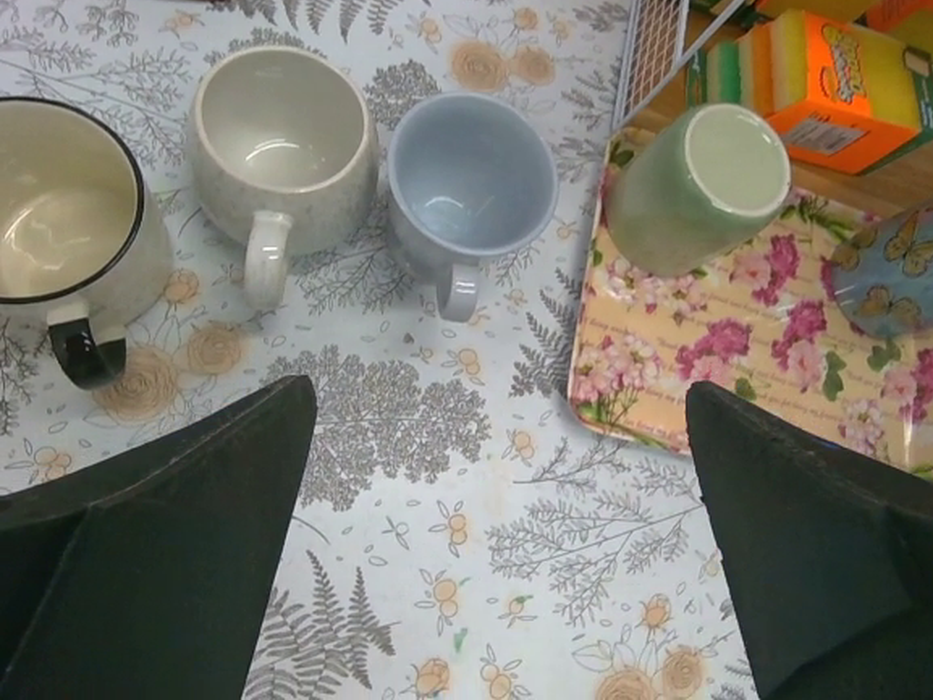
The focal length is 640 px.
Operator: Looking at this frame, how far are the fingertips from the cream mug at 84,238?
Robot: Something like 0.292 meters.
Operator: Please find the distance between the green mug at 709,183 and the gripper's fingertips.
Robot: About 0.249 meters from the green mug at 709,183.
Operator: tcp to the floral tray at 752,324 along the approach axis, how far
Robot: It's 0.201 meters.
